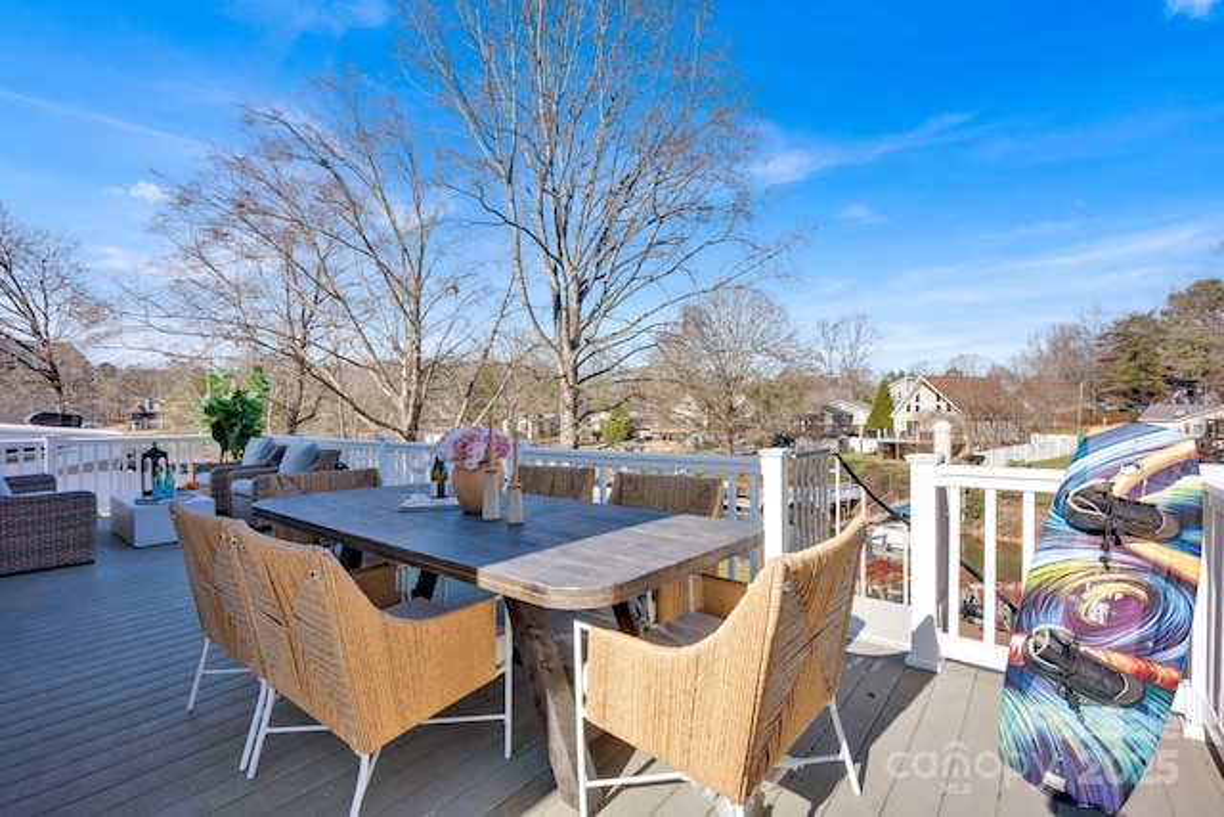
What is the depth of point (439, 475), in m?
2.95
